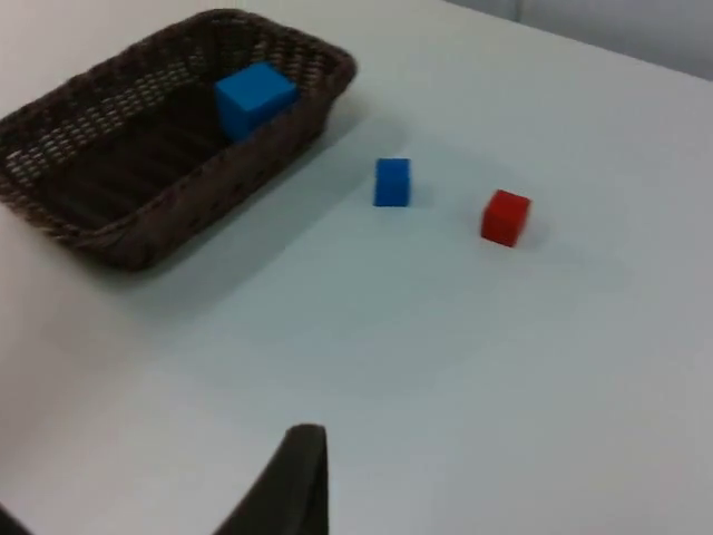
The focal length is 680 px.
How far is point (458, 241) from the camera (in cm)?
53.8
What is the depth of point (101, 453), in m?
0.42
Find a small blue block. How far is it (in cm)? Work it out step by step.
Position in the image: (390, 182)
Edge pixels: (392, 158), (392, 206)
Apparent span = 206 - 158 = 48 px
Physical span ≈ 3.9 cm
Distance from the camera = focal length × physical span / apparent span = 680 × 3.9 / 48 = 55.2 cm
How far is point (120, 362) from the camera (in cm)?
46.9
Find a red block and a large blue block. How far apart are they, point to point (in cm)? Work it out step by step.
Red block: at (506, 216), depth ≈ 51.5 cm
Large blue block: at (255, 97), depth ≈ 56.0 cm
Gap across the image ≈ 22.1 cm
Depth gap = 56.0 - 51.5 = 4.5 cm
Distance = √(gap across the image² + depth gap²) = √(22.1² + 4.5²) = 22.6 cm
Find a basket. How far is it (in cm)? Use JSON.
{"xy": [134, 237], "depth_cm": 46.5}
